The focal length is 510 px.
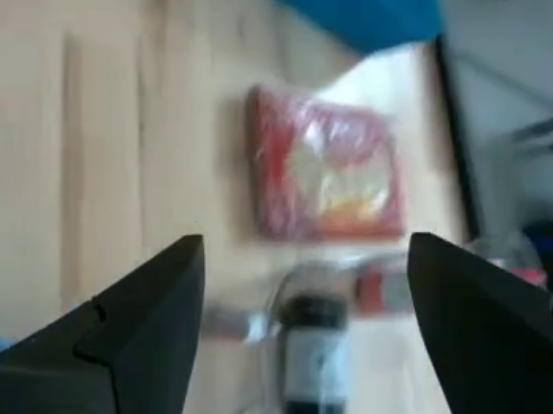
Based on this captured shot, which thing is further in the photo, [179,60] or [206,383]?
[179,60]

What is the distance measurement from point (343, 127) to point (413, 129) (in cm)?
14.5

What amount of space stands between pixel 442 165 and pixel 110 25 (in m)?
0.361

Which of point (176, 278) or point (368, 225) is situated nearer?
point (176, 278)

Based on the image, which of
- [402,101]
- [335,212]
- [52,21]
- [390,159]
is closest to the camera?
[52,21]

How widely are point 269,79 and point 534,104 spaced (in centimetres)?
340.3

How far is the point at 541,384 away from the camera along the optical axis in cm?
6.6

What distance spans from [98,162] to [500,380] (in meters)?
0.233

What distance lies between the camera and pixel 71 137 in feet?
0.846

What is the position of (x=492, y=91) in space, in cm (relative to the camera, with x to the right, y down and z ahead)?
(121.8, -65.4, 285.1)

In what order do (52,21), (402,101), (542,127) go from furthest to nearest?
(542,127)
(402,101)
(52,21)

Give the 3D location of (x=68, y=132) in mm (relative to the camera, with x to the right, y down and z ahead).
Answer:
(-106, -38, 257)

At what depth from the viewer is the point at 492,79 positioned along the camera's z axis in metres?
2.886

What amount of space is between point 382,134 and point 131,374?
37.7 centimetres

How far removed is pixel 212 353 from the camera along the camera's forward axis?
0.951 ft

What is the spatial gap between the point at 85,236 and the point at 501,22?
3.524 metres

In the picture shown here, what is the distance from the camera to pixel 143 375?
69 millimetres

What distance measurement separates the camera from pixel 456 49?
2.633 meters

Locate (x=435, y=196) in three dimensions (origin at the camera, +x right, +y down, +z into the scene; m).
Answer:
(0.156, -0.011, 0.503)

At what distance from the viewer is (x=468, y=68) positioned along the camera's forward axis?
8.864 ft

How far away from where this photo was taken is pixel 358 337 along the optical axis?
381mm

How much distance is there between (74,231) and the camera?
0.251m

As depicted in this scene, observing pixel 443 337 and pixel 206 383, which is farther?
pixel 206 383
